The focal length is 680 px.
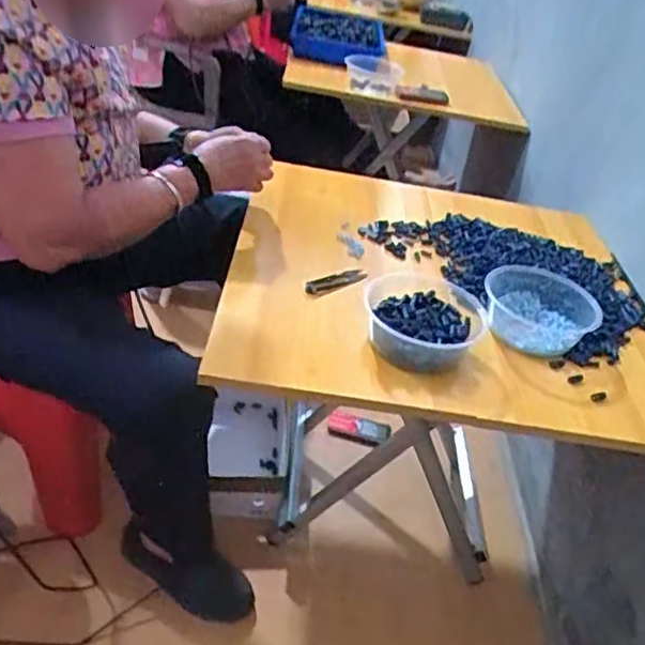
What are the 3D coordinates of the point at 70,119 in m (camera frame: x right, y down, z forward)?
(-0.316, -0.255, 0.854)

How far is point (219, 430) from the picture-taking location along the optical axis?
4.514 ft

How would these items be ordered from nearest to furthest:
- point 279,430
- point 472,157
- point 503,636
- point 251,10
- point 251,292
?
1. point 251,292
2. point 503,636
3. point 279,430
4. point 251,10
5. point 472,157

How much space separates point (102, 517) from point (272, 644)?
331 millimetres

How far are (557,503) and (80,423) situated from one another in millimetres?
817

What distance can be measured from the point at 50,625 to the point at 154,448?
0.929 ft

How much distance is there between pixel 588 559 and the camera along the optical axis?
1.075m

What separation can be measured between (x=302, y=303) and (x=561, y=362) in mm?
334

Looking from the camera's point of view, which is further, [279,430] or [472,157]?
[472,157]

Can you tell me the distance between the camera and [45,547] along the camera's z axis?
1.101 meters

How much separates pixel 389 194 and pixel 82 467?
2.159 ft

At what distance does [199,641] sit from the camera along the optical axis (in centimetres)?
101.3

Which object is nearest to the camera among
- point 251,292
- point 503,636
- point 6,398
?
point 251,292

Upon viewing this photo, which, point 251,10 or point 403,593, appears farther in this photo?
point 251,10

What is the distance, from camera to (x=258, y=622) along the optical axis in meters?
1.064

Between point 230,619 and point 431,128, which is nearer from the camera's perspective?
point 230,619

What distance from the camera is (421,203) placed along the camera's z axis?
3.752 feet

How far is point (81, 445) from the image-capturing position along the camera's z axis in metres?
1.044

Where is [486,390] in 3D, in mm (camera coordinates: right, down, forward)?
(189, 79, 787)

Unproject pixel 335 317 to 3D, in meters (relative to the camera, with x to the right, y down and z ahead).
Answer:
(0.017, -0.007, 0.896)

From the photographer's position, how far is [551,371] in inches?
32.77

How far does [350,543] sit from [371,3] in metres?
1.928

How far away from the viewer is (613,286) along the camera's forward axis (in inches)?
39.75
